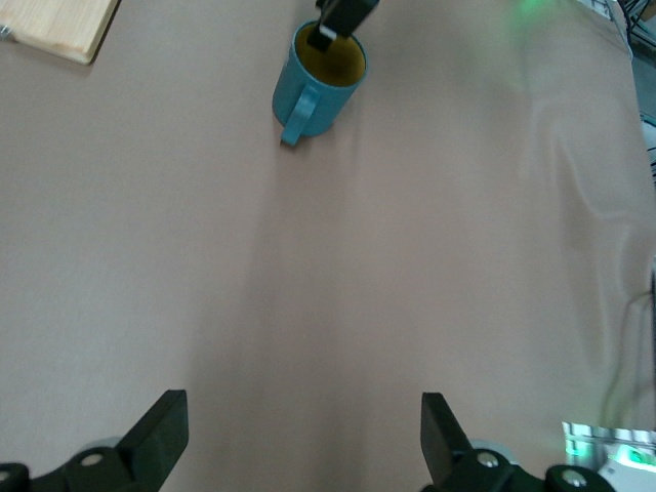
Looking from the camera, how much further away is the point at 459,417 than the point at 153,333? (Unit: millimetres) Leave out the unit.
94
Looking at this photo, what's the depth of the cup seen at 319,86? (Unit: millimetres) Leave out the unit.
386
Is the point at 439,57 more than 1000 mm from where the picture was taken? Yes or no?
No
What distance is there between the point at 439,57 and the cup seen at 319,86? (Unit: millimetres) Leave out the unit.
312
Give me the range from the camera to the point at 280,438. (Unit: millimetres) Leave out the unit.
370
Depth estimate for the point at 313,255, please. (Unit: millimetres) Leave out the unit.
433
